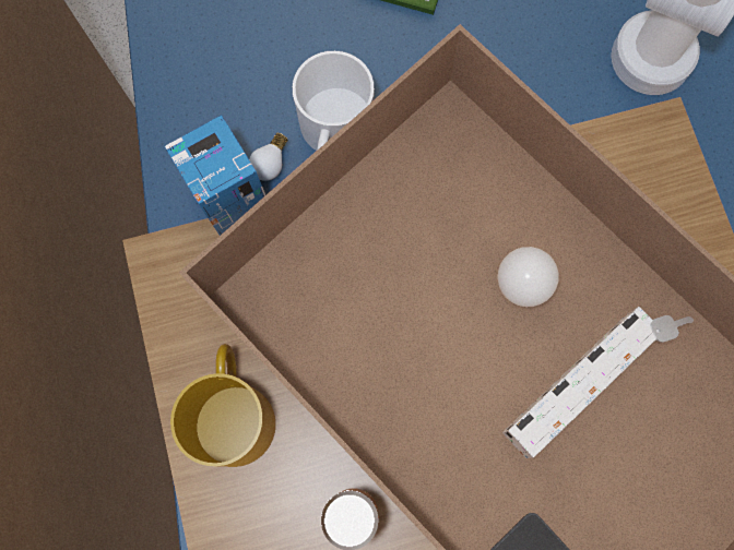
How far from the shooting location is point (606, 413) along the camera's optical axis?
0.91 meters

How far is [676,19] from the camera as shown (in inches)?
34.06

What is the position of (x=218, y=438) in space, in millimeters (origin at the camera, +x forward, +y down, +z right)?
(903, 179, -162)

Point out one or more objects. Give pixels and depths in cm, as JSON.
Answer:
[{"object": "box", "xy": [581, 383], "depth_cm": 86.7}, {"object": "bulb", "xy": [269, 158], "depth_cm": 94.4}]

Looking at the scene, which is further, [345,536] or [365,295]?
[365,295]

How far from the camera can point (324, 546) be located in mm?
879

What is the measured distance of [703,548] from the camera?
0.87 metres

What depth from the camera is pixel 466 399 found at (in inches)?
35.85

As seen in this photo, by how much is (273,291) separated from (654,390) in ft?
1.45

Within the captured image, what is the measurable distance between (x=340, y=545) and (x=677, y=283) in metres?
0.47

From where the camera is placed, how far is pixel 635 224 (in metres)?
0.90

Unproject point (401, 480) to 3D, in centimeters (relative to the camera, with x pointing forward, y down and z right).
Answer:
(89.1, 22.3, 3.7)

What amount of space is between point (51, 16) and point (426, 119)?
708 mm

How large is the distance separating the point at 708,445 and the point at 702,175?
31.7 cm

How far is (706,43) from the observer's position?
3.325ft

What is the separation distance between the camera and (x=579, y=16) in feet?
3.36

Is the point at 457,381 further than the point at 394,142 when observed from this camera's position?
No

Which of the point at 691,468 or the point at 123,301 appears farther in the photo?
the point at 123,301
